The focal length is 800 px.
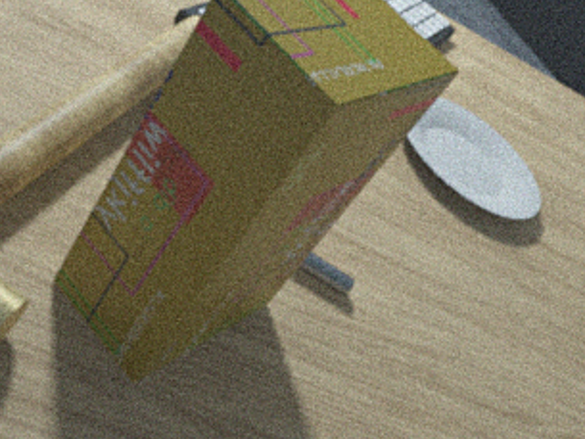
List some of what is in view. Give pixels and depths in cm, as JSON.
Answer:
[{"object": "plate", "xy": [476, 160], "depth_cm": 66.8}, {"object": "box", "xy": [246, 161], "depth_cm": 28.0}]

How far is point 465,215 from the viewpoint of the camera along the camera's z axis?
60.2cm

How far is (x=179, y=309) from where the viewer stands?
0.319 metres

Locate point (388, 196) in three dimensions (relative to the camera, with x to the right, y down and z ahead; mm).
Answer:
(68, -16, 563)

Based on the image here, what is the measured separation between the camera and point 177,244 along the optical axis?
1.018 ft

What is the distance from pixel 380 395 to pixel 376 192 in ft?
0.574

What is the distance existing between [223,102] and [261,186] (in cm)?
3.3

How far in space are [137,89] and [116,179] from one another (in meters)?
0.149

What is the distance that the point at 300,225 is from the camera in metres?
0.339

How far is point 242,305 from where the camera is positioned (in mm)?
382

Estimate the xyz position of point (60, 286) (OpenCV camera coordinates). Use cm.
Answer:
(-10.4, 3.0, 36.0)

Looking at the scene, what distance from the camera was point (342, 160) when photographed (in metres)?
0.306

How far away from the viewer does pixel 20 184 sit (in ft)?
1.210

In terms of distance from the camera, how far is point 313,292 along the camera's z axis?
1.480ft
